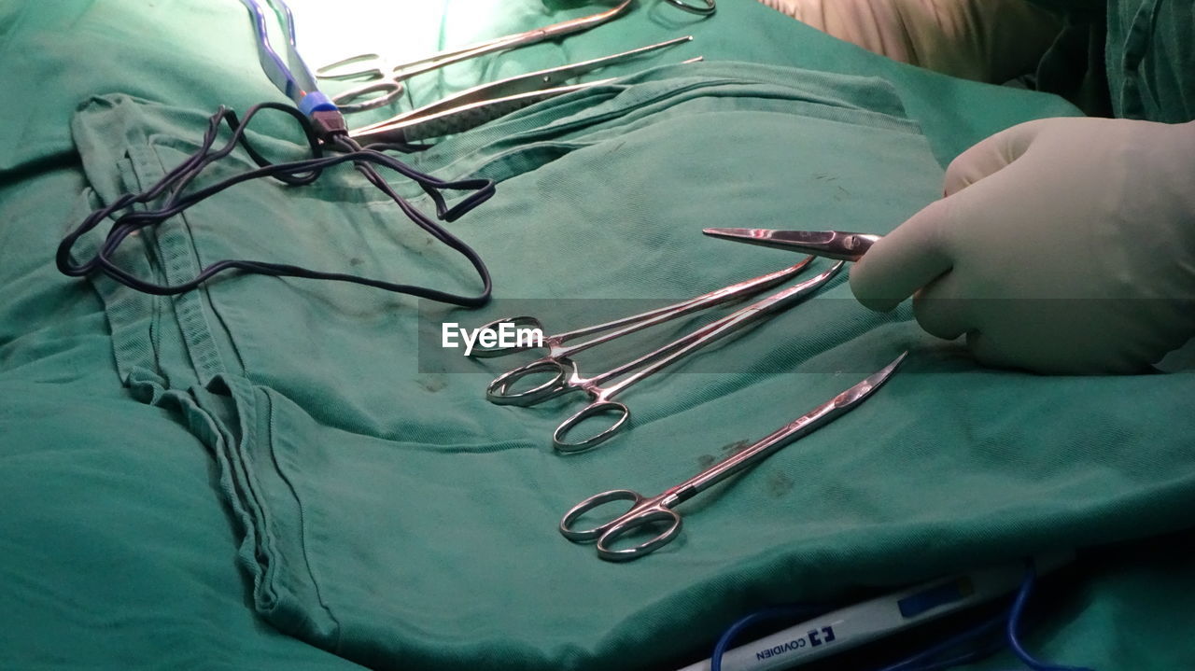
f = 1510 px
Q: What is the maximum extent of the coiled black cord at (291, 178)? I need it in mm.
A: 206 mm
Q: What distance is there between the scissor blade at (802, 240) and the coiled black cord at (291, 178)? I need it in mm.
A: 289 mm
